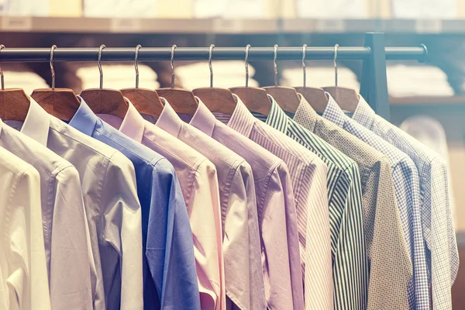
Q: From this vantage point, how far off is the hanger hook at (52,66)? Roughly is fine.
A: Depth: 1.7 m.
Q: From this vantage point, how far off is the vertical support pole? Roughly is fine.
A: Depth: 1.8 m.
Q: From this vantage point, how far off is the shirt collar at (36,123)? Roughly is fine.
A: Depth: 1.5 m.
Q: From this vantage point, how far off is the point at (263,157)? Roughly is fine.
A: Depth: 1.6 m.
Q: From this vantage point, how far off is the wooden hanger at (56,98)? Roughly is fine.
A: Depth: 1.6 m.
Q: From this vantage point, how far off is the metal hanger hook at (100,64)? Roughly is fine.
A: Depth: 1.7 m.
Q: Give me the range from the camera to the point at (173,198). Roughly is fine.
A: Depth: 1.5 m.
